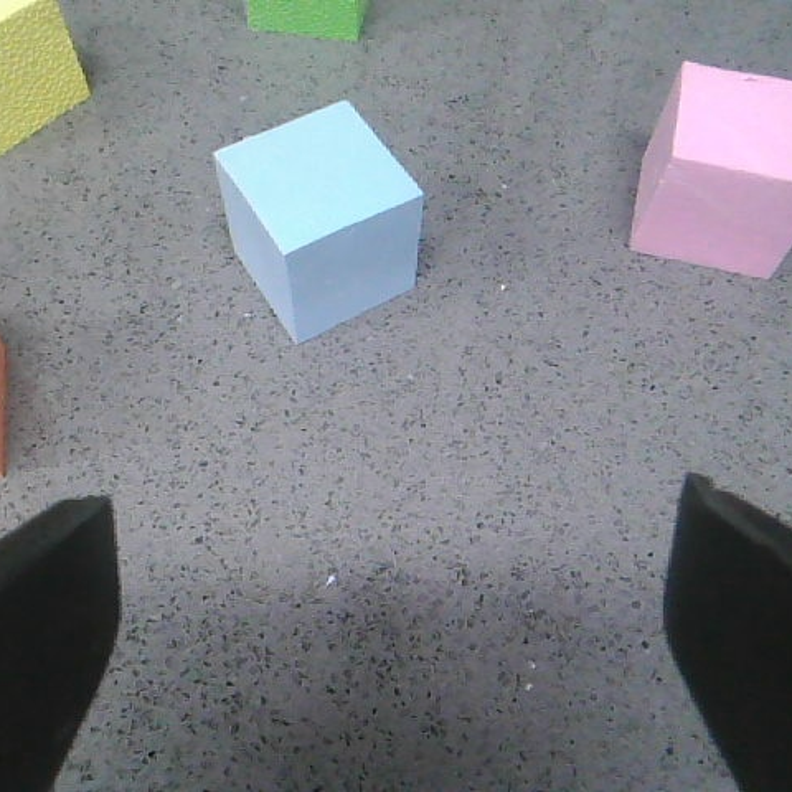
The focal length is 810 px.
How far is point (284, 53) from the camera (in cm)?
43.5
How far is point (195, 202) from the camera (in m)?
0.379
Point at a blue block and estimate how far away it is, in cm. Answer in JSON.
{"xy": [322, 205], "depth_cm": 30.1}
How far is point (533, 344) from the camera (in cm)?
34.3
